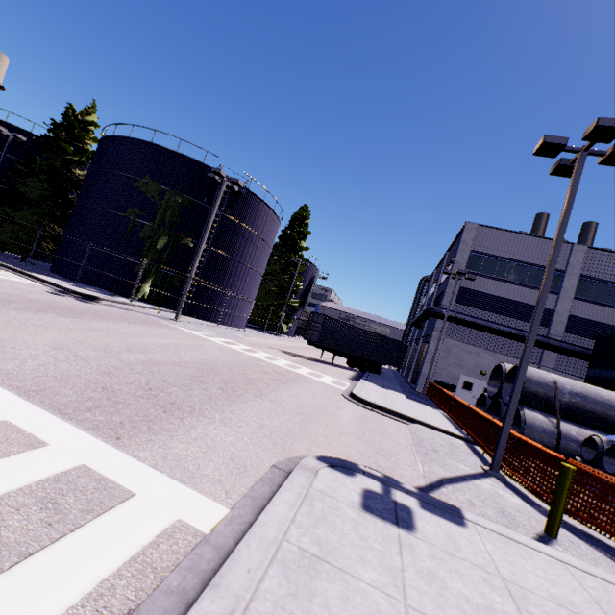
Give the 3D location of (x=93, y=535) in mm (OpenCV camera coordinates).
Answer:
(-1945, 2076, 2797)

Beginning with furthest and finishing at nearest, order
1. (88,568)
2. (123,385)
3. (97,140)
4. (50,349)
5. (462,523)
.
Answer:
(97,140)
(50,349)
(123,385)
(462,523)
(88,568)

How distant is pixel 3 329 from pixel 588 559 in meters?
13.2

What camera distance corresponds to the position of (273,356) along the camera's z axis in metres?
19.5

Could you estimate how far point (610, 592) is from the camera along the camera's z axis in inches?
165

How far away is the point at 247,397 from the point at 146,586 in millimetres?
6194

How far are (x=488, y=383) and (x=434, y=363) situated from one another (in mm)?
8383

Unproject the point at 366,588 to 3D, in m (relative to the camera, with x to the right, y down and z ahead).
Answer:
(0.55, 2.62, 2.87)

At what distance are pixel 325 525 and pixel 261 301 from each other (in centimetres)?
3690

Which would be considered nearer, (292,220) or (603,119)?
(603,119)

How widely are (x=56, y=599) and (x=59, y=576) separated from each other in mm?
195

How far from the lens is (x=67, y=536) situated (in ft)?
8.87

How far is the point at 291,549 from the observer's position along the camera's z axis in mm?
3053

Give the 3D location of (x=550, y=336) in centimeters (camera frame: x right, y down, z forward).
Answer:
(1875, 227, 2377)

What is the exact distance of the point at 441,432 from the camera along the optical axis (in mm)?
12016

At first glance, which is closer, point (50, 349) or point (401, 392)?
point (50, 349)

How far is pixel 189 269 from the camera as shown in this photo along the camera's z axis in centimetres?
2491

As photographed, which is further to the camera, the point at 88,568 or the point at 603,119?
the point at 603,119

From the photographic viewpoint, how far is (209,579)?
2.65 m

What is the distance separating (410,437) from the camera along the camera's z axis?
33.3ft

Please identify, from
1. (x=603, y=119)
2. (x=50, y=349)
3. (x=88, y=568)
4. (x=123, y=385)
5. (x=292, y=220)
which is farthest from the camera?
(x=292, y=220)

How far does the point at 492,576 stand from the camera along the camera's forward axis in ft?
12.1

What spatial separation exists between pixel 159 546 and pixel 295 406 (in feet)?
21.4
